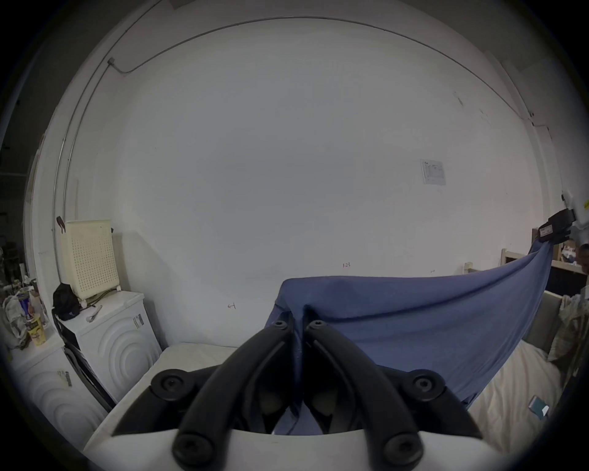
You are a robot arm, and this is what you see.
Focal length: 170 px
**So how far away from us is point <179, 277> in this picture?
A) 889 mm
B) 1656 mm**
A

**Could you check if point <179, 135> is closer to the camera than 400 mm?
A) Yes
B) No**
B

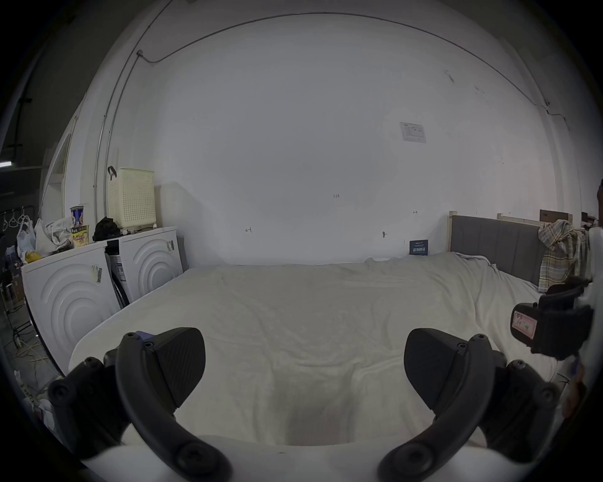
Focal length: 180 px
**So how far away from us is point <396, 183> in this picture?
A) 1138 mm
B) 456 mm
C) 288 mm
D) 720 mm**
A

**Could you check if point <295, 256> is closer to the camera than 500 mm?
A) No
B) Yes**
A

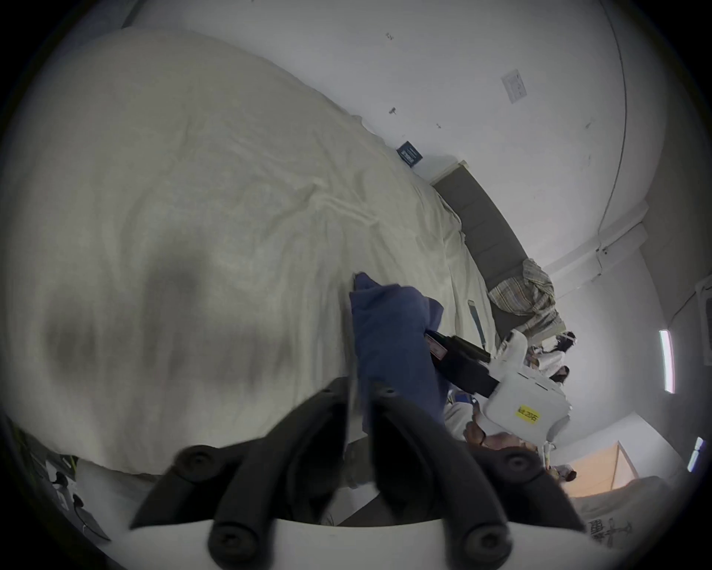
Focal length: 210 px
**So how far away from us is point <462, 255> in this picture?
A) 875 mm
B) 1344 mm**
A

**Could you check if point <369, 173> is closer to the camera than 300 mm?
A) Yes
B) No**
B

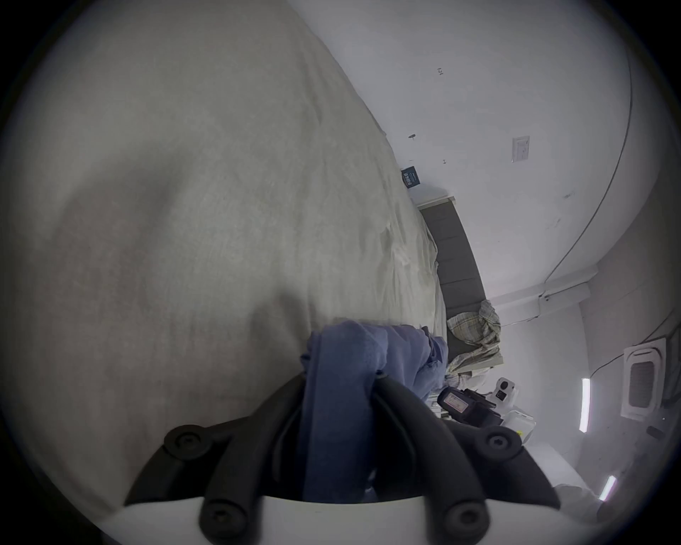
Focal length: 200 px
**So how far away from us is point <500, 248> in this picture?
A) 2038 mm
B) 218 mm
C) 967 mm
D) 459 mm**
A

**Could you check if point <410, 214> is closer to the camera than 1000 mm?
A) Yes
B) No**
A

